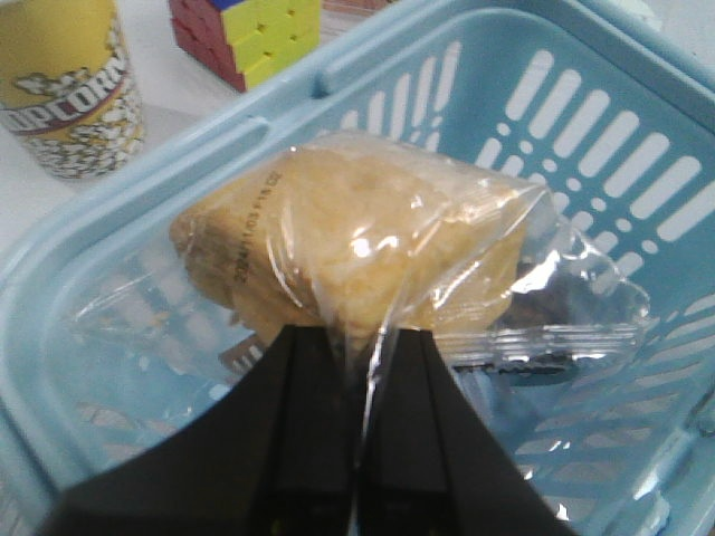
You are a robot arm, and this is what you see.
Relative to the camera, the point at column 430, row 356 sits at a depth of 10.5 centimetres.
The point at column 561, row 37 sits 28.8 centimetres from the camera.
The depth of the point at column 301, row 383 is 9.5 centimetres.
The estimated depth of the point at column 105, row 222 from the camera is 20.9 centimetres.
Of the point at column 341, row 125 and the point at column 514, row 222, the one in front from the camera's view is the point at column 514, row 222.
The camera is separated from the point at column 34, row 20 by 28.6 centimetres.
